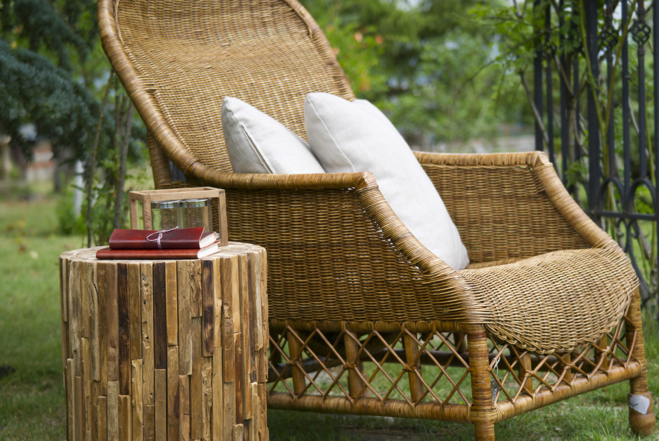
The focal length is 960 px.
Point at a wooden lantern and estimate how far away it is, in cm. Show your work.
Position in the image: (175, 196)
Opposite edges: (129, 202), (225, 210)
Apparent size = √((225 - 129)² + (210 - 202)²) = 96 px
Real size ≈ 18.4 cm
Distance from the camera = focal length × real size / apparent size = 960 × 18.4 / 96 = 184.0 cm
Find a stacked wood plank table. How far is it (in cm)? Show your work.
Position in the image: (166, 347)
Opposite edges: (63, 349), (267, 345)
Apparent size = √((267 - 63)² + (349 - 345)²) = 204 px
Real size ≈ 34.9 cm
Distance from the camera = focal length × real size / apparent size = 960 × 34.9 / 204 = 164.2 cm
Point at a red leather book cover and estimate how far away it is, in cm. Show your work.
Position in the image: (155, 254)
Opposite edges: (96, 255), (216, 251)
Apparent size = √((216 - 96)² + (255 - 251)²) = 120 px
Real size ≈ 20.7 cm
Distance from the camera = focal length × real size / apparent size = 960 × 20.7 / 120 = 165.6 cm
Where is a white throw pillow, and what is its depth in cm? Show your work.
Position in the image: (387, 165)
Opposite edges: (311, 93), (468, 263)
Apparent size = √((468 - 311)² + (263 - 93)²) = 231 px
Real size ≈ 50.2 cm
Distance from the camera = focal length × real size / apparent size = 960 × 50.2 / 231 = 208.6 cm
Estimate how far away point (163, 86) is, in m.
2.256
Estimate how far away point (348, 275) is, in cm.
188.9
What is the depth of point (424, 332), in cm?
183.3
